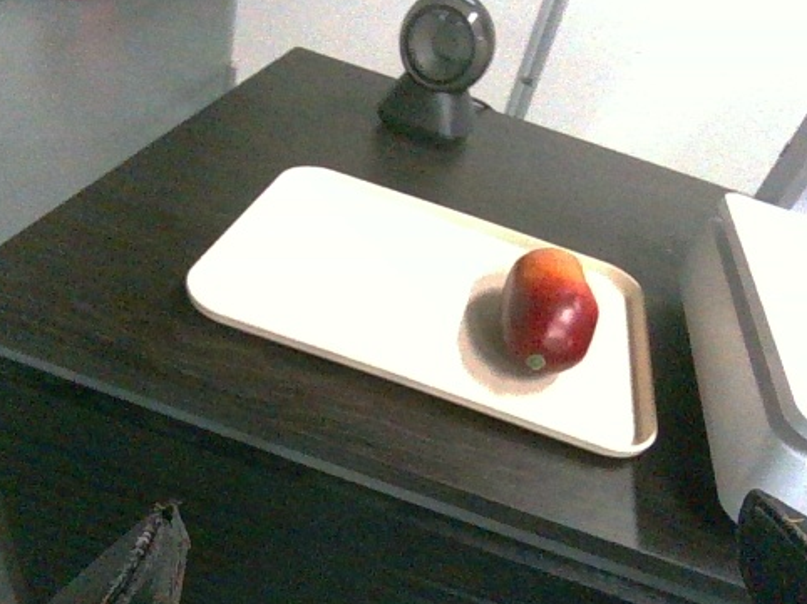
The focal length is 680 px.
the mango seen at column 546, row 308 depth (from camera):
40 centimeters
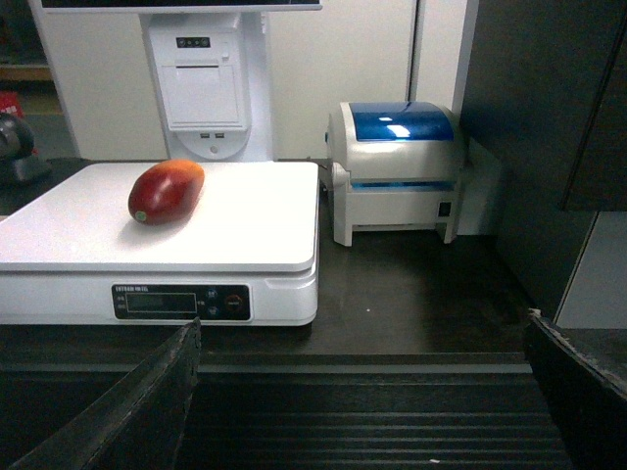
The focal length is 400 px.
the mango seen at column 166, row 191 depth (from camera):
39 centimeters
